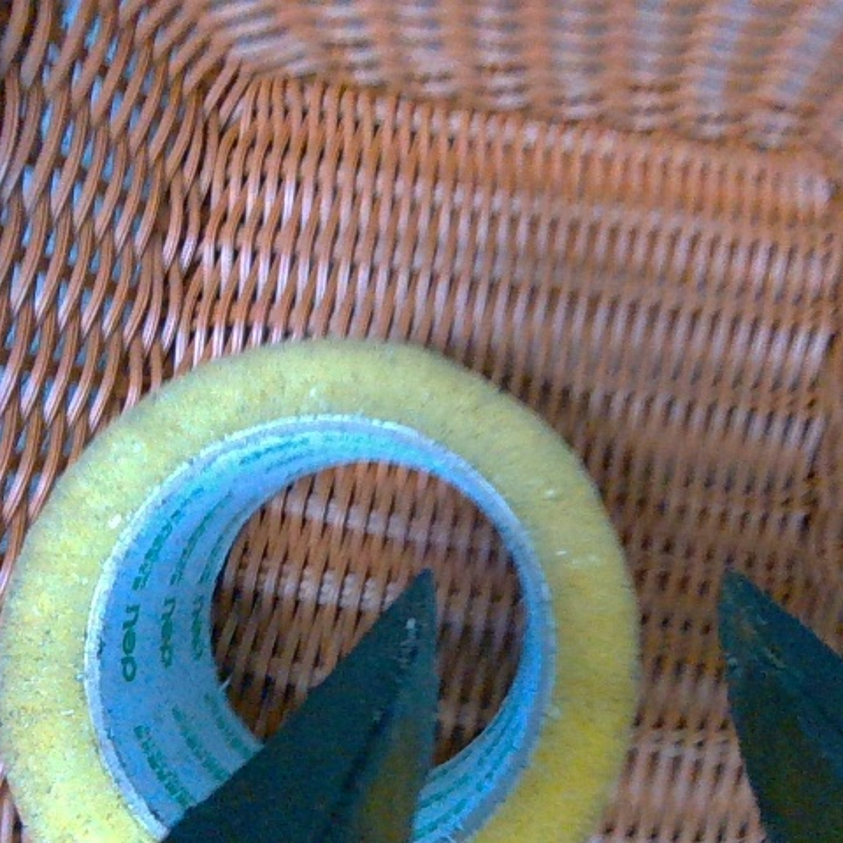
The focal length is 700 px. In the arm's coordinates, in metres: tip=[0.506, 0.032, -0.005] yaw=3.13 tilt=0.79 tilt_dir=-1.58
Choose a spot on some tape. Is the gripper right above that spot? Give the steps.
Tape: at (122, 733)
Where the gripper would land: (553, 591)
Error right in the picture ≈ -0.072 m
Error up in the picture ≈ -0.025 m
Picture right, in the arm's axes = (cos(yaw), sin(yaw)) = (cos(3.13), sin(3.13)) = (-1.000, 0.012)
Picture up, in the arm's axes = (-sin(yaw), cos(yaw)) = (-0.012, -1.000)
Move = error right · picture right + error up · picture up = -0.072 · (-1.000, 0.012) + (-0.025) · (-0.012, -1.000) = (0.072, 0.024) m
Target = tip + move = (0.506, 0.032) + (0.072, 0.024) = (0.578, 0.056) m
Distance to move = √(0.072² + 0.024²) = 0.076 m
Lined up (within 0.02 m)? 0.076 ≥ 0.02, so no
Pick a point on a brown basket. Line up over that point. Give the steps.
Brown basket: at (749, 237)
Where the gripper would land: (553, 591)
Error right in the picture ≈ 0.055 m
Error up in the picture ≈ 0.093 m
Picture right, in the arm's axes = (cos(yaw), sin(yaw)) = (cos(3.13), sin(3.13)) = (-1.000, 0.012)
Picture up, in the arm's axes = (-sin(yaw), cos(yaw)) = (-0.012, -1.000)
Move = error right · picture right + error up · picture up = 0.055 · (-1.000, 0.012) + 0.093 · (-0.012, -1.000) = (-0.056, -0.092) m
Target = tip + move = (0.506, 0.032) + (-0.056, -0.092) = (0.450, -0.060) m
Distance to move = √((-0.056)² + (-0.092)²) = 0.108 m
Lined up already (within 0.02 m)? 0.108 ≥ 0.02, so no
